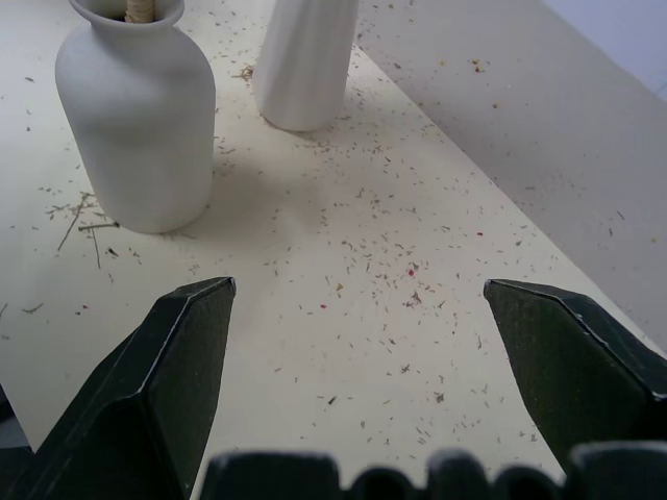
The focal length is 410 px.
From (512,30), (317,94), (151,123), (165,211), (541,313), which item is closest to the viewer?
(541,313)

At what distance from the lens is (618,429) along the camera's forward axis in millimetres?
63

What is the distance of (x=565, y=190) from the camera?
16.43 inches

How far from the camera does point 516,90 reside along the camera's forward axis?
48.9 centimetres

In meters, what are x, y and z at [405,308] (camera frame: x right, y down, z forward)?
(0.055, 0.043, 0.297)

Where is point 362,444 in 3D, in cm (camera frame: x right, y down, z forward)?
(2.0, 11.5, 24.2)

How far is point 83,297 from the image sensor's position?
0.785ft

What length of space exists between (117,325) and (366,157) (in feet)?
0.771

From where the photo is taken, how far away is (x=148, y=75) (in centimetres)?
18.2

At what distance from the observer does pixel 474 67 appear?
1.607ft

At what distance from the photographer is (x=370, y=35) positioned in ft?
1.521

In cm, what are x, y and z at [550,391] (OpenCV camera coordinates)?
(4.3, 2.8, 7.9)

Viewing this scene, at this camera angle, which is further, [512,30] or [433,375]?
[512,30]

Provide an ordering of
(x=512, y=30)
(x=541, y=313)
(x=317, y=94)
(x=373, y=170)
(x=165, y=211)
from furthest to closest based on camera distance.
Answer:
(x=512, y=30) > (x=373, y=170) > (x=317, y=94) > (x=165, y=211) > (x=541, y=313)

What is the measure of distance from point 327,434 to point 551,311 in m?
0.193

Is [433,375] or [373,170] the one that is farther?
[373,170]

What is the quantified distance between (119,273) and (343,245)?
5.97 inches

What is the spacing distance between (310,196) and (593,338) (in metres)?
0.269

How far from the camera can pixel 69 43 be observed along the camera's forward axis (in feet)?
0.613

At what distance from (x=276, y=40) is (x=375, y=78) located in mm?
157

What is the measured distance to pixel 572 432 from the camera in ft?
0.240

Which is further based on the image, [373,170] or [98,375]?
[373,170]

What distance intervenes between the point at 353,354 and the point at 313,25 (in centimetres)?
22.1
